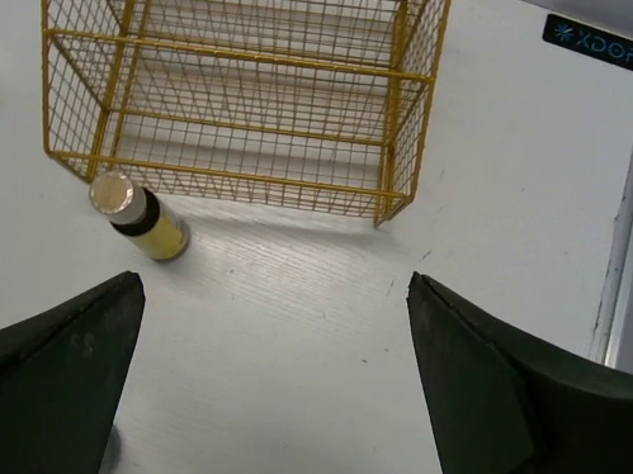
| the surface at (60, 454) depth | 97mm. |
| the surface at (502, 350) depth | 90mm. |
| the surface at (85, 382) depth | 108mm. |
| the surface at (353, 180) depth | 467mm. |
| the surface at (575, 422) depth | 64mm. |
